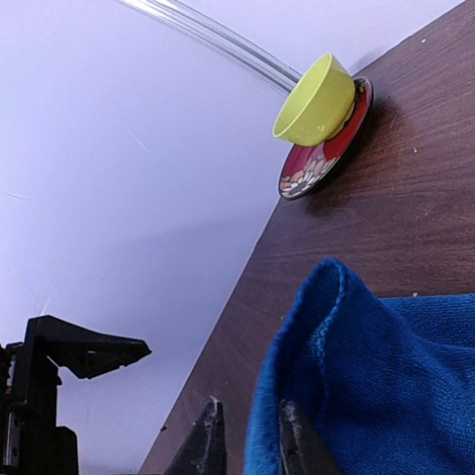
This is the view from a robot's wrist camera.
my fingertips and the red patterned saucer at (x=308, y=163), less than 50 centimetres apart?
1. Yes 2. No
1. Yes
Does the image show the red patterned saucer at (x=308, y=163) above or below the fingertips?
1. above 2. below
1. above
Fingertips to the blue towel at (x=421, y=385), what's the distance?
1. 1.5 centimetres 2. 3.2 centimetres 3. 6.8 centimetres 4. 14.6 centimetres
3. 6.8 centimetres
